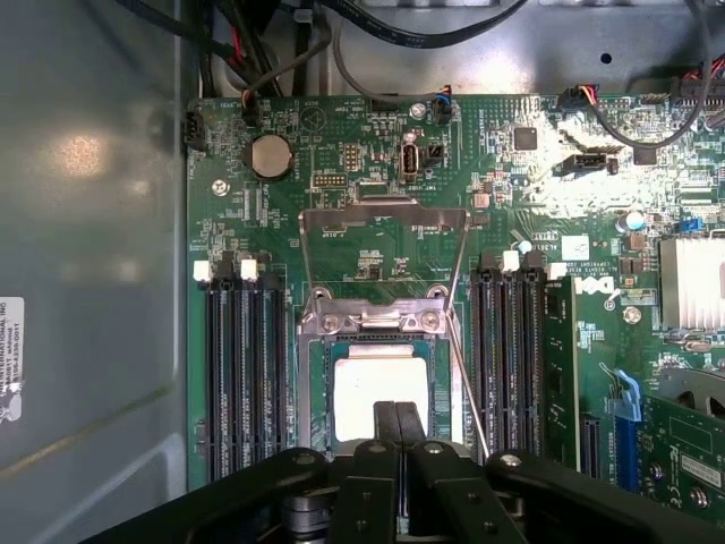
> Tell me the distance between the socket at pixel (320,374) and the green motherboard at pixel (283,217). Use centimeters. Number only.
7.6
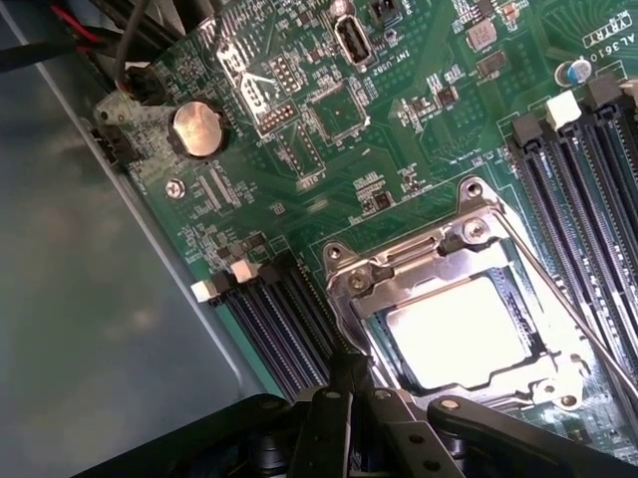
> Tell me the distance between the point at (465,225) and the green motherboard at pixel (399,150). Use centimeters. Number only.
3.5
